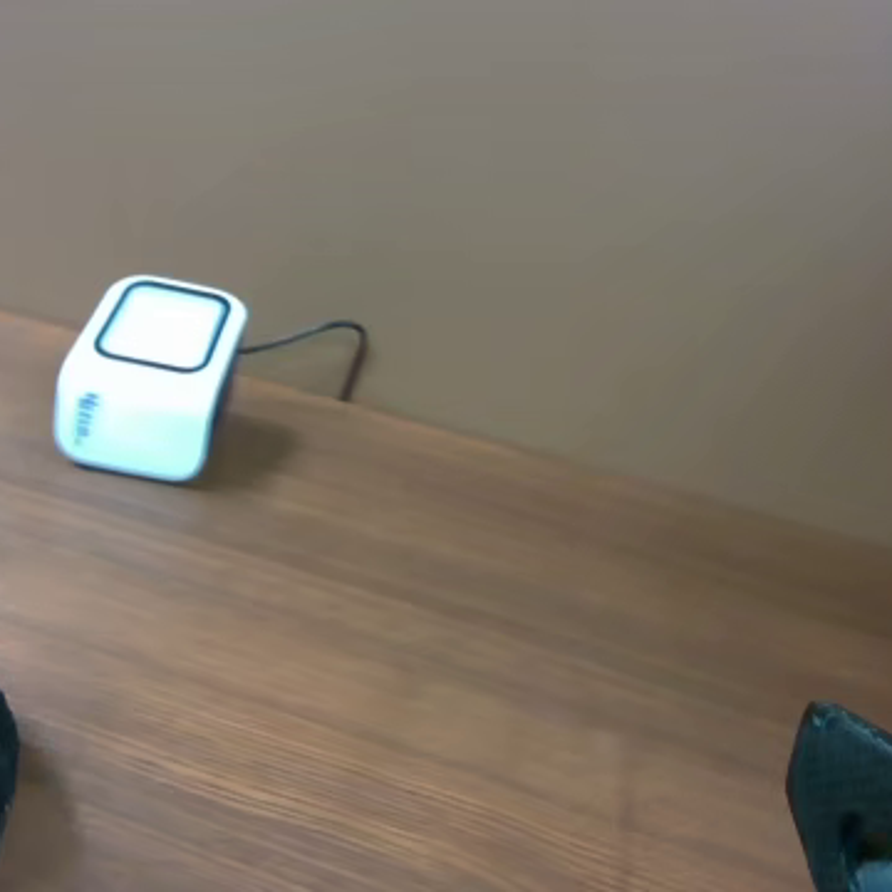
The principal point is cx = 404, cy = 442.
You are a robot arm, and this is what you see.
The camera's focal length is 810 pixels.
<question>With the camera at the origin and axes x right, y down, z forward, what are the coordinates of the white barcode scanner in mm?</question>
<answer>(-149, -48, 472)</answer>
